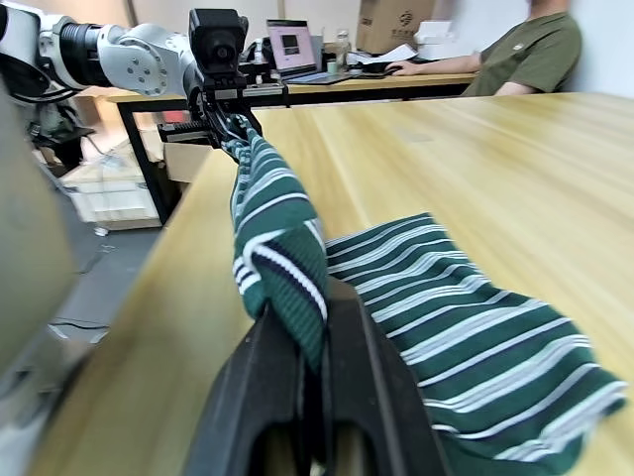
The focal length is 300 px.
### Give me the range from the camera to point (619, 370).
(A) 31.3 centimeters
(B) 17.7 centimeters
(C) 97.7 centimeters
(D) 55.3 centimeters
(B)

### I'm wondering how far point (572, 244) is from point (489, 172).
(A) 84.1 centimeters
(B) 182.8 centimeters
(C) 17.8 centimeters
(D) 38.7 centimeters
(C)

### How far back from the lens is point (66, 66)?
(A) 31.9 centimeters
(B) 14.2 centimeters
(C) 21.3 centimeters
(A)

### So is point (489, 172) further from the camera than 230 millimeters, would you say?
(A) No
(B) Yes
(B)

